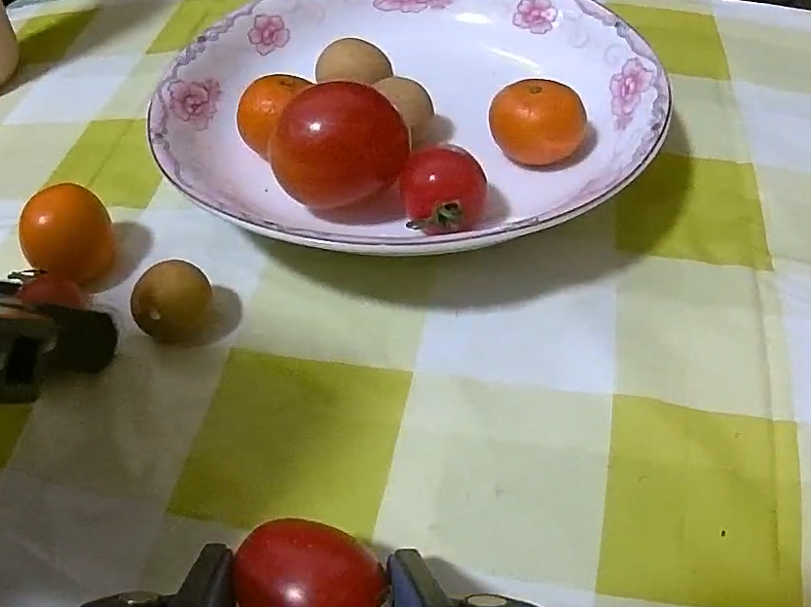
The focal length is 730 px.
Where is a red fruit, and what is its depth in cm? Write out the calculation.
Location: (444, 185)
Endpoints: (401, 193), (487, 184)
Span in the image = sqrt((487 - 401)^2 + (193 - 184)^2) = 86 px
Real span: about 2.5 cm
Distance from the camera = focal length * real span / span in the image = 730 * 2.5 / 86 = 21.2 cm
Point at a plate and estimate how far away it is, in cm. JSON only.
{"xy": [465, 31], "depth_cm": 27.3}
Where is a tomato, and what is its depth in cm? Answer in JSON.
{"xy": [309, 584], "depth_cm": 12.9}
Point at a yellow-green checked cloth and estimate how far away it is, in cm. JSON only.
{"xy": [774, 400], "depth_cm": 17.2}
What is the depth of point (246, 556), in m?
0.136
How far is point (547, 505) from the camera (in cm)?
17.1
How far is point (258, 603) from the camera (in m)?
0.132
